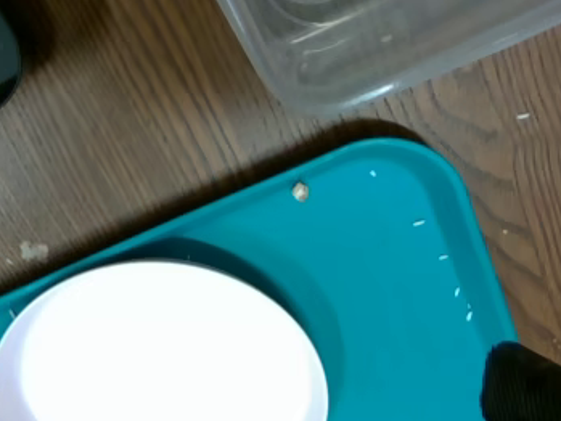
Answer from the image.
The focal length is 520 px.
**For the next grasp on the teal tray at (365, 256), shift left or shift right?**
right

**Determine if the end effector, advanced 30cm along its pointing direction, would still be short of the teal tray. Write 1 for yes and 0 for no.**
0

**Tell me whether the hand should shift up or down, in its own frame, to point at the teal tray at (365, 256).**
down

